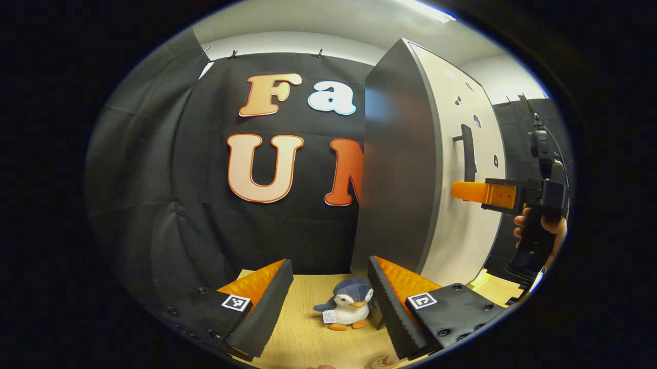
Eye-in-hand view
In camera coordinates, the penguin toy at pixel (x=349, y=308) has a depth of 30.0 cm.
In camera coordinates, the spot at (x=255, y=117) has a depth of 59.4 cm.
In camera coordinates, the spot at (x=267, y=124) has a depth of 60.5 cm.
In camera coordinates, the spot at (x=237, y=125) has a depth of 57.8 cm.
